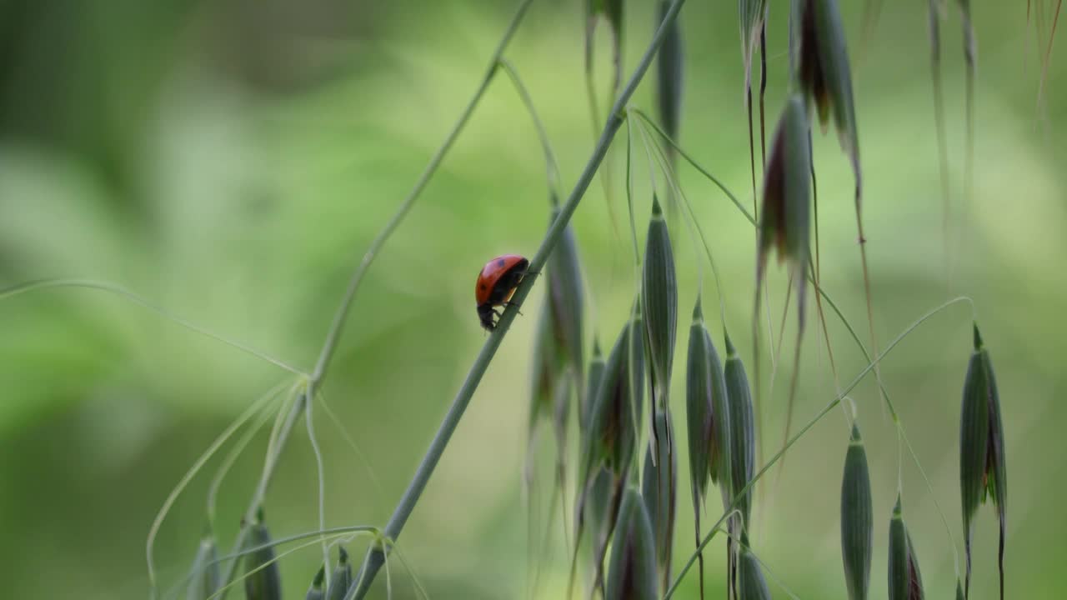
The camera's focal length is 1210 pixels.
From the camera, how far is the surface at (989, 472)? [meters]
0.11 meters
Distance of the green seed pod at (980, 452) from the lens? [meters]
0.11 meters
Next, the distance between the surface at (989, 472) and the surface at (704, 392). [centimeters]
3 centimeters
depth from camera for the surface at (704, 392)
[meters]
0.11 meters
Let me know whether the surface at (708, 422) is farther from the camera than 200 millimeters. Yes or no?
no
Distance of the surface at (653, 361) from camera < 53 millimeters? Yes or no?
no
